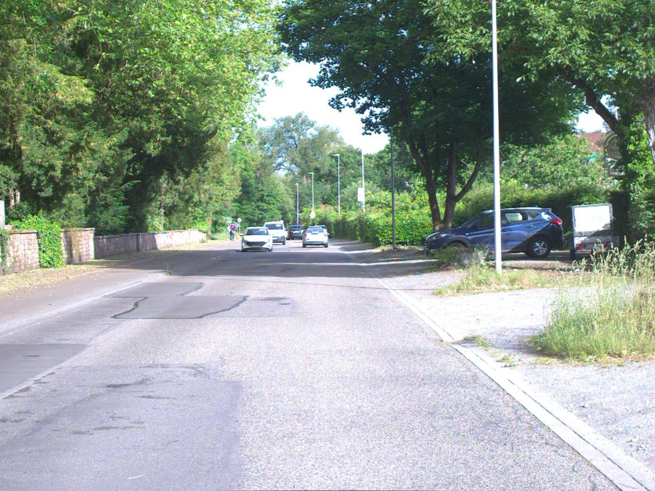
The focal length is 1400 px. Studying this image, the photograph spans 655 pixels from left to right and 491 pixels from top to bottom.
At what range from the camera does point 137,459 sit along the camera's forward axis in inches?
347

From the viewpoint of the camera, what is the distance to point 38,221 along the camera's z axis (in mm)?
47365

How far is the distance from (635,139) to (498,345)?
1097 inches

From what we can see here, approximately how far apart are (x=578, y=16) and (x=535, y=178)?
35110 mm

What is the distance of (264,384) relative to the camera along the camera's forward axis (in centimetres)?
1301

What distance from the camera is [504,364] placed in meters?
14.8

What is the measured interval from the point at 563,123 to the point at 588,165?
1239 centimetres

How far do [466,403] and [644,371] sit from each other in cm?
225

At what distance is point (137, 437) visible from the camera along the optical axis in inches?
379

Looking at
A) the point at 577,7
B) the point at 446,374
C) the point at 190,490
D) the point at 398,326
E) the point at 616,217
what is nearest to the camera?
the point at 190,490

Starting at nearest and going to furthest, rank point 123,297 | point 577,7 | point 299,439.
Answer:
point 299,439
point 123,297
point 577,7

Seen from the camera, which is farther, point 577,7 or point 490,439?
point 577,7

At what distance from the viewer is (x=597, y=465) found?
339 inches

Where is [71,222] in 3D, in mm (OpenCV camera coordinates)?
(-9188, -810, 50312)

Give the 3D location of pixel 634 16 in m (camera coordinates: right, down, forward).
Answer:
(6.78, -5.03, 30.91)

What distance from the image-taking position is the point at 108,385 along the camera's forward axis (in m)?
13.0

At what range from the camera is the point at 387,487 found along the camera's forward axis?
802cm

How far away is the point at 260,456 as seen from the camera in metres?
9.11

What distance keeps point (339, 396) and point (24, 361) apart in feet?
15.1

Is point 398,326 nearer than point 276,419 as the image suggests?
No

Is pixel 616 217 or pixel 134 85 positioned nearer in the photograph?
pixel 616 217

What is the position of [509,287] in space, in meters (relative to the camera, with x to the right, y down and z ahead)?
(3.63, 0.82, 28.00)

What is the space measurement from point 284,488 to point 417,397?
4.21 m
